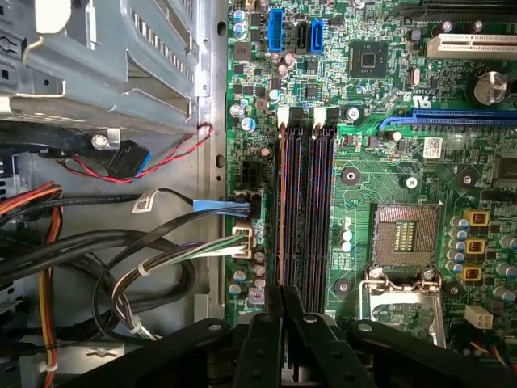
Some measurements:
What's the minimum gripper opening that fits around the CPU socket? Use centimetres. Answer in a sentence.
The CPU socket has a width of 4 cm.
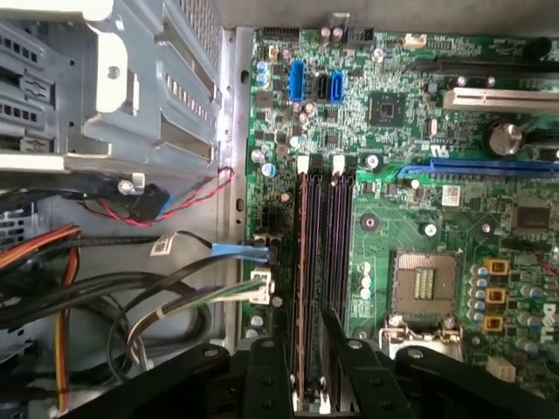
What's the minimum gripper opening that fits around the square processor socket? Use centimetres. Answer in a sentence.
The square processor socket has a width of 4 cm.
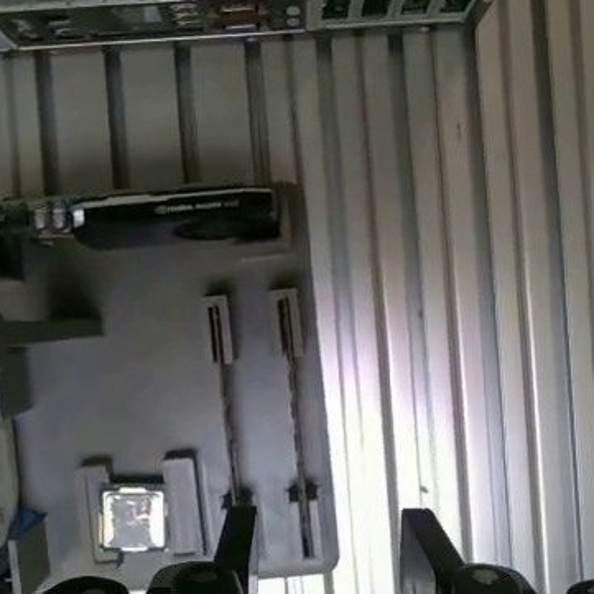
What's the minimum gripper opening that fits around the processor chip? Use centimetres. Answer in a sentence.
The processor chip has a width of 4 cm.
